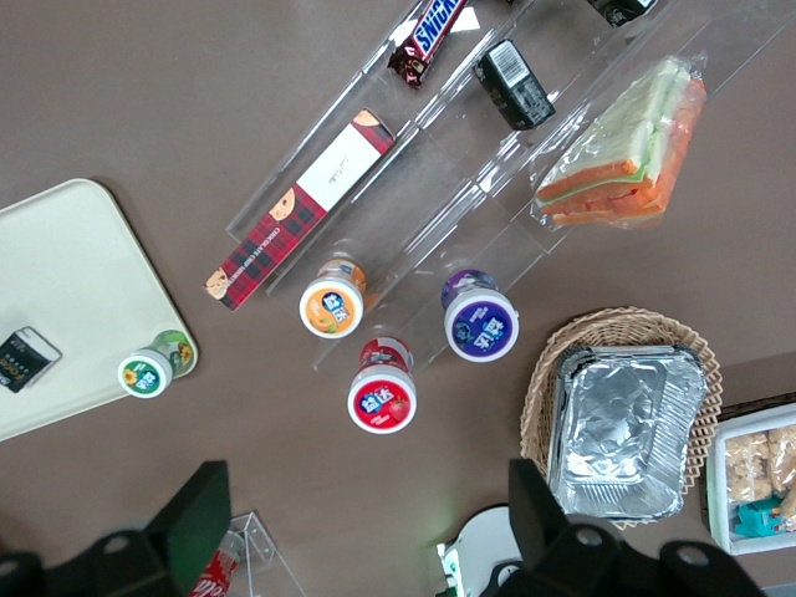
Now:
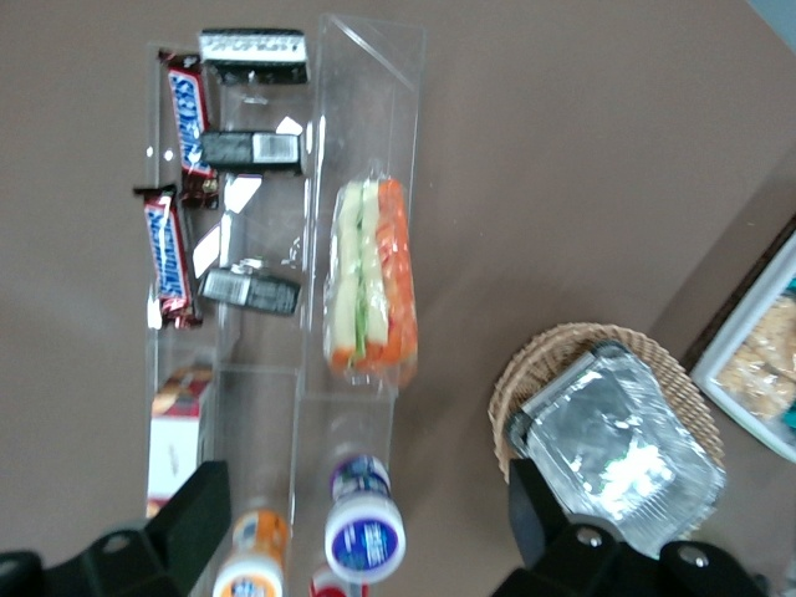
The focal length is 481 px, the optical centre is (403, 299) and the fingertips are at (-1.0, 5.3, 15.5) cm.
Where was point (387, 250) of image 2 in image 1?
[678, 127]
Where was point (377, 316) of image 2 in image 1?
[656, 165]
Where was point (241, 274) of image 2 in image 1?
[525, 63]
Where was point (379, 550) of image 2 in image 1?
[490, 338]
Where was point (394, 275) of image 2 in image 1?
[675, 149]
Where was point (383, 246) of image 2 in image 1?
[676, 123]
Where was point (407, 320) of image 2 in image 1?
[666, 188]
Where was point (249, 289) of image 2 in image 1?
[523, 79]
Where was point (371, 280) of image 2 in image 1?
[661, 137]
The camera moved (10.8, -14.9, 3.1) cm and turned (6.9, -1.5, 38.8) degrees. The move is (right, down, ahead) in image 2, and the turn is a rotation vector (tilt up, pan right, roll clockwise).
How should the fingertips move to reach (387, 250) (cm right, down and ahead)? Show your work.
Same point in image 1: (678, 127)
Lens distortion: small
With the camera's turn undone = (678, 127) rotated by (-6.9, 1.5, -38.8) degrees = (535, 54)
Disparity in y = 54 - 250 = -196 px
Pixels from centre = 54 - 299 = -245 px
Depth = (focal length * move down - pixels from centre * move ahead) / disparity = (481 * (-14.9) - (-245) * 3.1) / (-196) = (-7166.9 - (-759.5)) / (-196) = -6407.4 / (-196) = 32.7 cm
Right of the camera = (x - centre x) * depth / focal length = (387 - 403) * 32.7 / 481 = -1.1 cm
Down from the camera = (y - centre y) * depth / focal length = (250 - 299) * 32.7 / 481 = -3.3 cm
From the fingertips = (right, down, depth) - fingertips = (-1.1, -3.3, 32.7) - (-1.0, 5.3, 15.5) = (-0.1, -8.6, 17.2) cm
Would the fingertips close on that exact spot? no
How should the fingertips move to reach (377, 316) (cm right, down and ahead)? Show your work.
Same point in image 1: (656, 165)
Lens distortion: small
With the camera's turn undone = (656, 165) rotated by (-6.9, 1.5, -38.8) degrees = (542, 93)
Disparity in y = 93 - 316 = -223 px
Pixels from centre = 93 - 299 = -206 px
Depth = (focal length * move down - pixels from centre * move ahead) / disparity = (481 * (-14.9) - (-206) * 3.1) / (-223) = (-7166.9 - (-638.6)) / (-223) = -6528.3 / (-223) = 29.3 cm
Right of the camera = (x - centre x) * depth / focal length = (377 - 403) * 29.3 / 481 = -1.6 cm
Down from the camera = (y - centre y) * depth / focal length = (316 - 299) * 29.3 / 481 = 1.0 cm
From the fingertips = (right, down, depth) - fingertips = (-1.6, 1.0, 29.3) - (-1.0, 5.3, 15.5) = (-0.6, -4.3, 13.8) cm
Would the fingertips close on that exact spot? no
